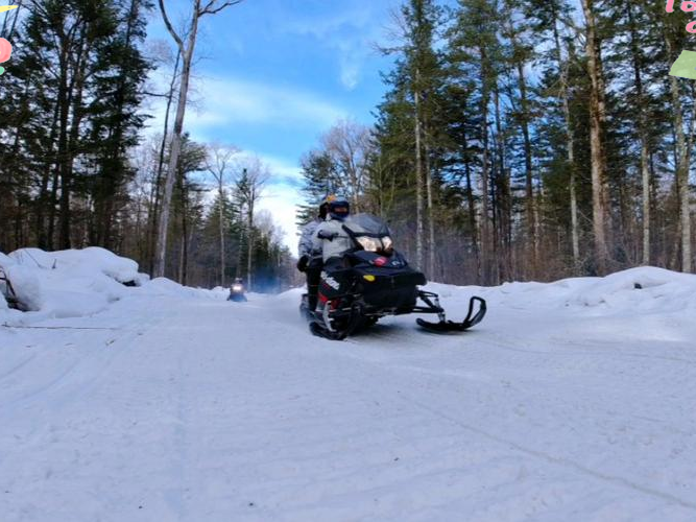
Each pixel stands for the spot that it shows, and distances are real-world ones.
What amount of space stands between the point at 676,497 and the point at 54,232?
2282cm

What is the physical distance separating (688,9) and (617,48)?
3.14m

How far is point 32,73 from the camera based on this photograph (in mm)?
15013

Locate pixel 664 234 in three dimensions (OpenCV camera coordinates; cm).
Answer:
(1396, -117, 1815)

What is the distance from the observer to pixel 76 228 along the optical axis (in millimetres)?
22473

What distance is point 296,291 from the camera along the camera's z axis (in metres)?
13.1

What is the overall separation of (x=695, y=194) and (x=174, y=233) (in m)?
35.8

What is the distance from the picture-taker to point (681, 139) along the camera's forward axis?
1141cm

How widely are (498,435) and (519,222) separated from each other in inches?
945

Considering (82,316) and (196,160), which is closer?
(82,316)

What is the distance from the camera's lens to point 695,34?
11.3 metres

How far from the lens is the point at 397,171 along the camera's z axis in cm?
2366

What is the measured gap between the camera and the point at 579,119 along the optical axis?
16.5 m

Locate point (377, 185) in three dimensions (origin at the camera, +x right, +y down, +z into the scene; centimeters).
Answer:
(180, -463, 2522)

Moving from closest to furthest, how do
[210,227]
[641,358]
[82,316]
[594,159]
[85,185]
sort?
[641,358]
[82,316]
[594,159]
[85,185]
[210,227]

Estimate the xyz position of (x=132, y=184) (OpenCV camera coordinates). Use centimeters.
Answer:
(-1490, -528, 2840)

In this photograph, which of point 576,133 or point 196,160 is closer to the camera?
point 576,133

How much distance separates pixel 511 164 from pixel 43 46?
21047mm

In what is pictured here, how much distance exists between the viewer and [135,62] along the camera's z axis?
18161 millimetres

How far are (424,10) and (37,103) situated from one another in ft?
50.5

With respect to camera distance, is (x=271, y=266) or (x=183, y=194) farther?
(x=271, y=266)

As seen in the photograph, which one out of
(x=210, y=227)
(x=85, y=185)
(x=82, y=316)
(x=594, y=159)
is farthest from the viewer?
(x=210, y=227)

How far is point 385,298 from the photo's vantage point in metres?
4.30
